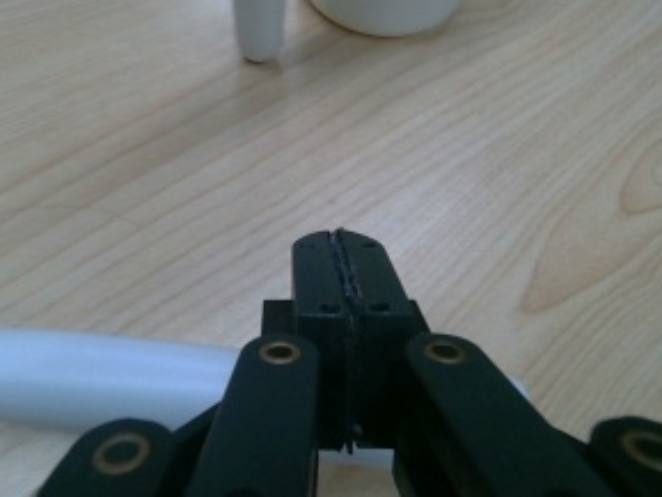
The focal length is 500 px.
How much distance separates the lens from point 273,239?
158mm

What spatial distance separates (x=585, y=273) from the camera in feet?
0.554

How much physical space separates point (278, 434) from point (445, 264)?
0.116m

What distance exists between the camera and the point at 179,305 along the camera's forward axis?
145mm

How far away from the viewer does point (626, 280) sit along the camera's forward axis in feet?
0.557

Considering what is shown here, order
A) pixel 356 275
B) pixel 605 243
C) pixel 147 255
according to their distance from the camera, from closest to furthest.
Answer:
pixel 356 275
pixel 147 255
pixel 605 243

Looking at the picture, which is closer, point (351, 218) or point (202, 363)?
point (202, 363)

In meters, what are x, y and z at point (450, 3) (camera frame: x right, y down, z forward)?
(0.046, -0.095, 0.197)

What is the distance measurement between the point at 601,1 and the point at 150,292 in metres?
0.228

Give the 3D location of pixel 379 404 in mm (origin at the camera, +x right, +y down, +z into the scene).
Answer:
(7, 25, 81)

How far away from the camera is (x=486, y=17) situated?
217 mm

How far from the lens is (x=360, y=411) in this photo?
0.266 ft

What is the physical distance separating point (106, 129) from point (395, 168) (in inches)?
4.02

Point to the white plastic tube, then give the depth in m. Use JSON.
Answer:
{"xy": [26, 372], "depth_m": 0.117}

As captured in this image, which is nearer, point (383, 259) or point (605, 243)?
point (383, 259)

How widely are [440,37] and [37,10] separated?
16.3cm

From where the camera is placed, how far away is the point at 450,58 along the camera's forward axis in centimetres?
20.3

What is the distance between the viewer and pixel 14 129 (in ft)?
0.532
